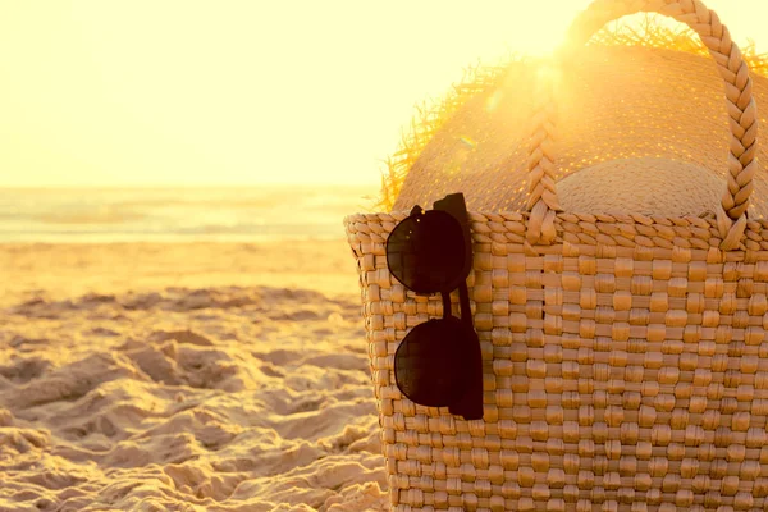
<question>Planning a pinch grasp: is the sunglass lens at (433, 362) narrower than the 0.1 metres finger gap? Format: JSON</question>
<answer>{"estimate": true}</answer>
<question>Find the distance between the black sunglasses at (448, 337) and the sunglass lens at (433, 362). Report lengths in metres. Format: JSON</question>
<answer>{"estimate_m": 0.019}</answer>
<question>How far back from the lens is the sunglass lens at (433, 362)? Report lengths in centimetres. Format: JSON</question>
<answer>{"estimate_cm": 83.5}</answer>
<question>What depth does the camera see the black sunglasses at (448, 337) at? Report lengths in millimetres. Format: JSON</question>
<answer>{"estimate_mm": 833}</answer>
